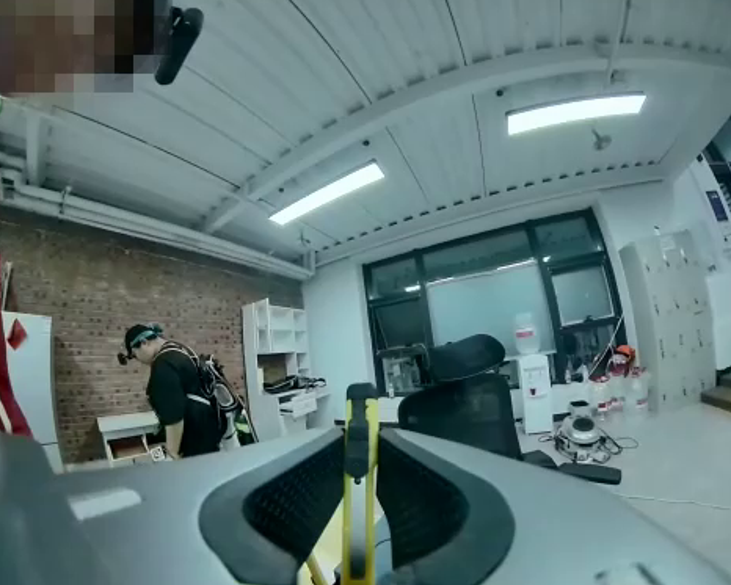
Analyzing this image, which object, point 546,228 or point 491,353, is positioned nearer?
point 491,353

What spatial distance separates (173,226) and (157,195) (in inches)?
16.39

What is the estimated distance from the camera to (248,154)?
180.5cm

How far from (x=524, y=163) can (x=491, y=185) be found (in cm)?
48.2

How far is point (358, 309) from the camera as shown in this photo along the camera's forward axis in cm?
353.5

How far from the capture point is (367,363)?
3.34m

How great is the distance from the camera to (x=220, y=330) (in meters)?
2.62

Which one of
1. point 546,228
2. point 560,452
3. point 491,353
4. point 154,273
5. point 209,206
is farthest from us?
point 546,228

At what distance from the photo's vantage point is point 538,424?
1938mm

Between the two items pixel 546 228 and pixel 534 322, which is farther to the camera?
pixel 546 228

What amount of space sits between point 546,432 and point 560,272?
2.01m

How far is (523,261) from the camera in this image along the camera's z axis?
2.89m

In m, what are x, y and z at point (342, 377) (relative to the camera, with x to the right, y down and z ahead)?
(-0.347, 1.286, 3.425)

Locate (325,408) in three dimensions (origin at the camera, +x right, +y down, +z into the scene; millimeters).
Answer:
(-599, 1724, 3232)

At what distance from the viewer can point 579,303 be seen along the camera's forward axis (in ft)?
7.97

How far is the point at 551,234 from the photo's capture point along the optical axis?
9.049 feet

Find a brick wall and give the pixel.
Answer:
[109,301]

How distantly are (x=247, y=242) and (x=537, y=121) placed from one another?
3597 millimetres
